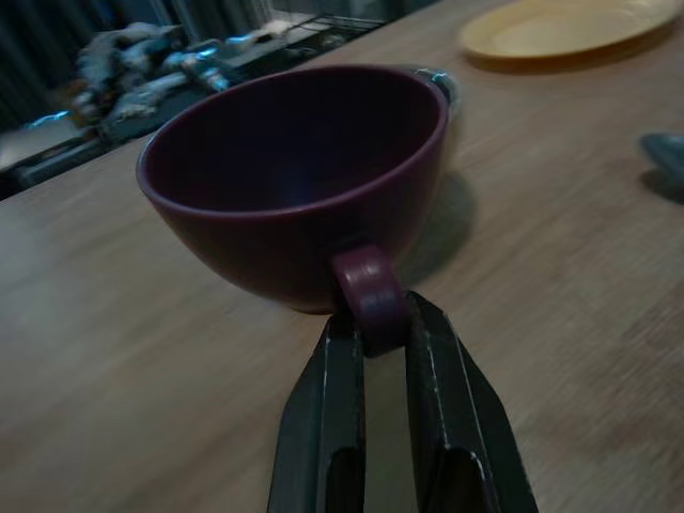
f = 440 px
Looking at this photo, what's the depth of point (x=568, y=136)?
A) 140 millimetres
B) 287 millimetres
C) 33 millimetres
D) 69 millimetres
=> B
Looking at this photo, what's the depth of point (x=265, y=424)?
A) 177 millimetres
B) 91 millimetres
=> A
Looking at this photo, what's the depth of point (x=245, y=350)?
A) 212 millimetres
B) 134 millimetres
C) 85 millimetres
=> A
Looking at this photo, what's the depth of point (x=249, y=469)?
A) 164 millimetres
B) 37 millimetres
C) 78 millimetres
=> A
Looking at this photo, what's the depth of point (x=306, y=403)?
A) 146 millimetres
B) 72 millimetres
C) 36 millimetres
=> B
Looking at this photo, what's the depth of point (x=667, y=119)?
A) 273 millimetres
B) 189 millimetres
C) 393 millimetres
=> A
